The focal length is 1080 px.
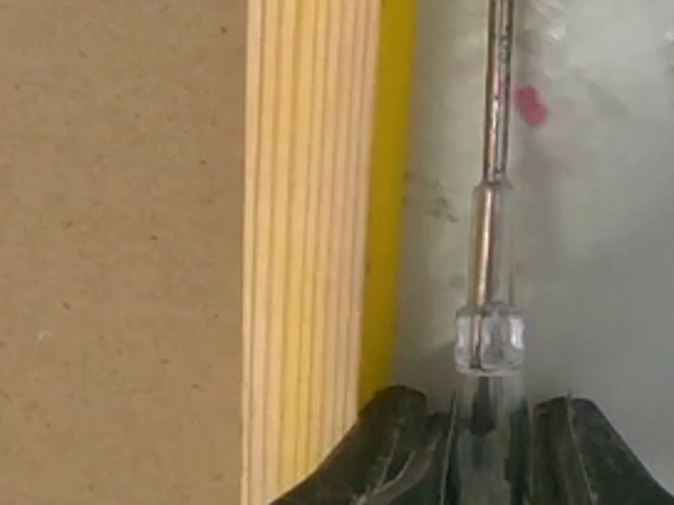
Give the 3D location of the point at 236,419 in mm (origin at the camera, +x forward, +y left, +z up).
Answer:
(157, 14, -24)

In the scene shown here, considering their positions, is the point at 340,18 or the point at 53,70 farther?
the point at 53,70

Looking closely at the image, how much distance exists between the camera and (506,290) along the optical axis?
0.139 m

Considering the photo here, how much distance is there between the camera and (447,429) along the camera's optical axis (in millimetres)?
142

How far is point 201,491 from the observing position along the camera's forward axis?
0.163 meters

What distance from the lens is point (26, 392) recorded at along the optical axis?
16.6cm

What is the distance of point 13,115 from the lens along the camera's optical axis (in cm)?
15.1

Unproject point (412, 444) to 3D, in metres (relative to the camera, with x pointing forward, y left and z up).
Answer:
(0.118, -0.009, -0.021)

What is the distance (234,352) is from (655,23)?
7.2 cm

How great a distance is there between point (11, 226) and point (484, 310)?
0.067 m

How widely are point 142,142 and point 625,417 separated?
0.074 metres

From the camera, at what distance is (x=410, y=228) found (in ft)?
0.464

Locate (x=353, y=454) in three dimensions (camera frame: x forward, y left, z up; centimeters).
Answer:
(11.4, -0.2, -2.1)

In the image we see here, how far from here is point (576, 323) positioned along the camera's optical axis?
0.458 ft

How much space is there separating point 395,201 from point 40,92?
0.049 metres

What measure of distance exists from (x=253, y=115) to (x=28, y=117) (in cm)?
3.5

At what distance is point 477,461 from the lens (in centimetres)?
13.6

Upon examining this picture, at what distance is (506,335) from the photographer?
5.45 inches

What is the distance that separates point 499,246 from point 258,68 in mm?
37
